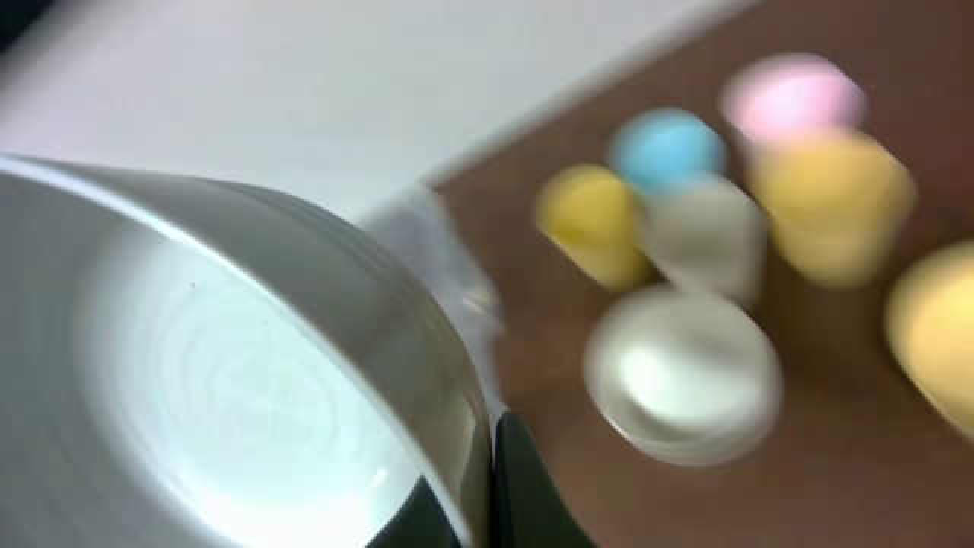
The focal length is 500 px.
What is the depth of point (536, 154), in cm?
59.3
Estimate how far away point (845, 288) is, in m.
0.35
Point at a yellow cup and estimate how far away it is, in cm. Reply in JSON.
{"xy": [586, 204], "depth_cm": 41.6}
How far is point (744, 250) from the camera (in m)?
0.33
